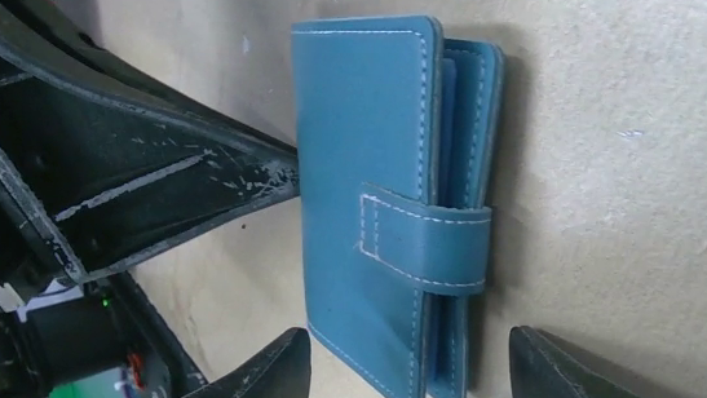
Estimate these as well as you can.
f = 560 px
Along the approach axis, how far is the wallet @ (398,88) ahead of the jaws?
Approximately 0.037 m
Need the left-right offset of the wallet wrt the fingertips.
0.002 m to the left
